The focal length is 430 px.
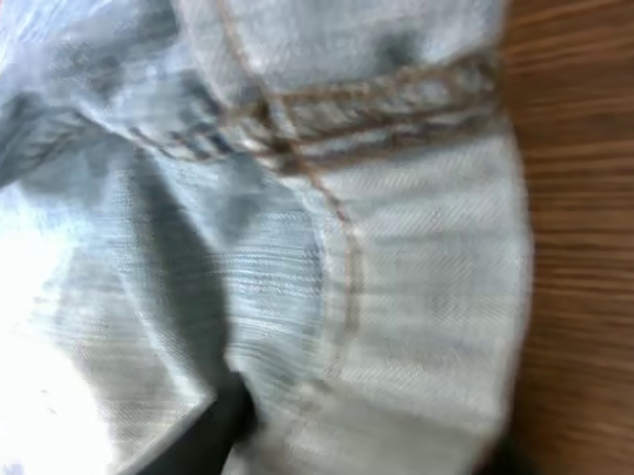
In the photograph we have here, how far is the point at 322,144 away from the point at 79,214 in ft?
0.37

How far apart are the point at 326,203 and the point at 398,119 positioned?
0.03 metres

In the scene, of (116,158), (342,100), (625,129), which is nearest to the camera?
(625,129)

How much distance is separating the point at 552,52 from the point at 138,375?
0.16 m

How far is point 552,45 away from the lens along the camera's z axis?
0.08 metres

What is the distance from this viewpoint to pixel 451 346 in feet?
0.30

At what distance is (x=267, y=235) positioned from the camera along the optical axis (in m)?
0.12

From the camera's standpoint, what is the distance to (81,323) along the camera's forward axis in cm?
17.5

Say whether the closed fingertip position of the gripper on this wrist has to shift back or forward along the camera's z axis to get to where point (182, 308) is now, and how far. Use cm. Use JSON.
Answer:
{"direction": "forward", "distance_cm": 4.5}

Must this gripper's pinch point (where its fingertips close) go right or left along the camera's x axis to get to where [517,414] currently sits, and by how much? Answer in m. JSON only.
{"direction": "right", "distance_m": 0.036}

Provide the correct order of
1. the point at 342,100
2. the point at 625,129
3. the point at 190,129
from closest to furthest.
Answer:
the point at 625,129, the point at 342,100, the point at 190,129

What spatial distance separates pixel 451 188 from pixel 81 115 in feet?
0.46

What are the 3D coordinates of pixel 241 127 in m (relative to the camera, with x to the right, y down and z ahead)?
(-0.020, -0.030, 0.117)

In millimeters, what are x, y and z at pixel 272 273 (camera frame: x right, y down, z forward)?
(-12, 10, 118)

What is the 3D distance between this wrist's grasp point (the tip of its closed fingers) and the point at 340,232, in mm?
37

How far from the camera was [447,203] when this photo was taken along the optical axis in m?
0.09

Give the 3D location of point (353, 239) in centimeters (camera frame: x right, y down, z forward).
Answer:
(0.9, 0.0, 10.3)

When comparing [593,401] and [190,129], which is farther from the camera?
[190,129]

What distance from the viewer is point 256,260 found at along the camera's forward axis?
0.12 meters

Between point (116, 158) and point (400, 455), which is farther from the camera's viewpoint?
point (116, 158)

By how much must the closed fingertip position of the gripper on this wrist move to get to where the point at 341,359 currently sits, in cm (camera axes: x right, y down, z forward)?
(0.1, -0.5, 0.9)

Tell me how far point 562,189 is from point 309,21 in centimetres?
7.0

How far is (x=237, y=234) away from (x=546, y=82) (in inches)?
3.41

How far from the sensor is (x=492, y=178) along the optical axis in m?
0.09

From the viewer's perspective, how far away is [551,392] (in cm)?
8.1

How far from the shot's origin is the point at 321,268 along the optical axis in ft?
0.36
